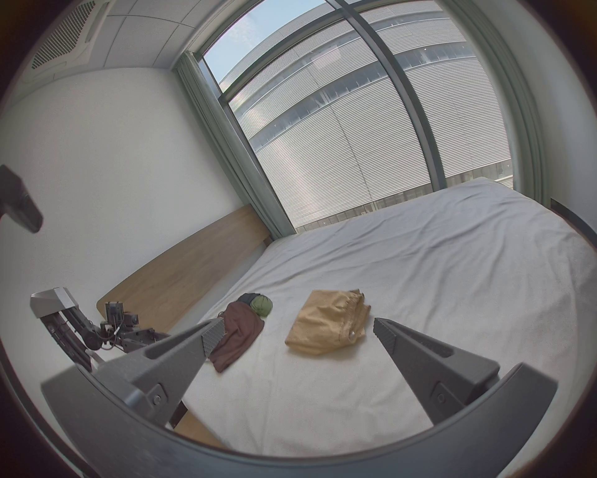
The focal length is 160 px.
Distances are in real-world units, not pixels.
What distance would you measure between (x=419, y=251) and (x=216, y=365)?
919 mm

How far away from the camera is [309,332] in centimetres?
45.3

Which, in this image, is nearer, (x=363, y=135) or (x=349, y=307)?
(x=349, y=307)

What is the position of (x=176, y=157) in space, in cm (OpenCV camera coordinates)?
(-104.6, -70.6, 109.9)

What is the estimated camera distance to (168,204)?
994mm

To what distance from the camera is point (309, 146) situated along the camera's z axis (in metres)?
1.274

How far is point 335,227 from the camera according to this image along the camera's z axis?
125.0 centimetres

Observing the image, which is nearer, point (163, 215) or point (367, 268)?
point (367, 268)

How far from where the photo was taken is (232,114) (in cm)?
136.2

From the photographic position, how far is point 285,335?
537 millimetres

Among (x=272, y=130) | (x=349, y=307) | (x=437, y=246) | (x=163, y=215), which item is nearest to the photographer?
(x=349, y=307)

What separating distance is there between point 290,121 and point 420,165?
44.98 inches

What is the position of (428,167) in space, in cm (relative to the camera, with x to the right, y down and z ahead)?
(101.1, -55.2, 97.0)

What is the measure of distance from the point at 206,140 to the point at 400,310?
2.026m

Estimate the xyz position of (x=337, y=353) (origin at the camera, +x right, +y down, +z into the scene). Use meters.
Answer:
(0.111, 0.320, 0.391)

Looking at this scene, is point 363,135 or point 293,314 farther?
point 363,135

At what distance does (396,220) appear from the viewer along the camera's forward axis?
87.3 cm

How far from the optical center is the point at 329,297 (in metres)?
0.557

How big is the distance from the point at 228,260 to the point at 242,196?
706mm

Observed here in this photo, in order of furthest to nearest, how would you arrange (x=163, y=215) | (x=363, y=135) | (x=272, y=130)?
(x=272, y=130) → (x=363, y=135) → (x=163, y=215)

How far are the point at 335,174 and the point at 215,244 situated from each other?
1139 millimetres

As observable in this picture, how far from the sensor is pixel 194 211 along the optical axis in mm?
1164

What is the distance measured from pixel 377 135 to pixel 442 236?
36.82 inches
